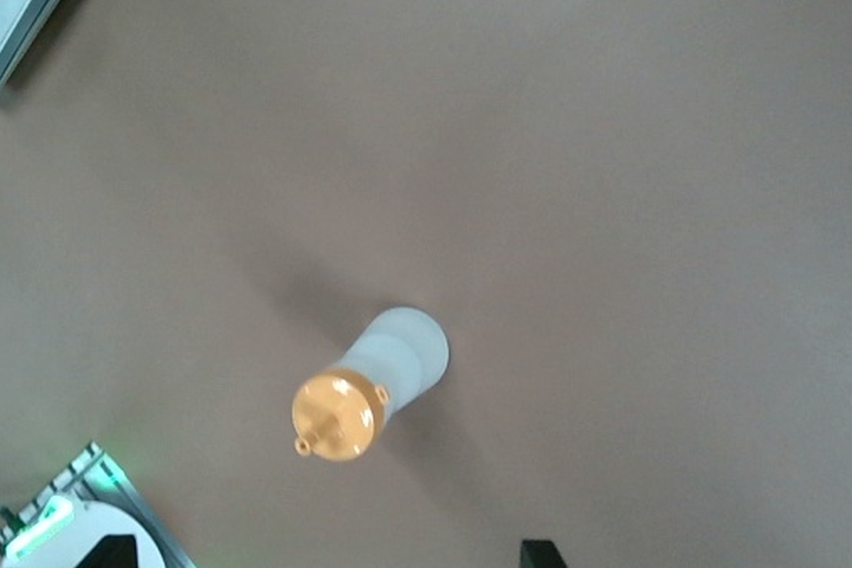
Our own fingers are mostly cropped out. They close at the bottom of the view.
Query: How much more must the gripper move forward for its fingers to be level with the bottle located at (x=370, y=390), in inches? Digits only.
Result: 8.8
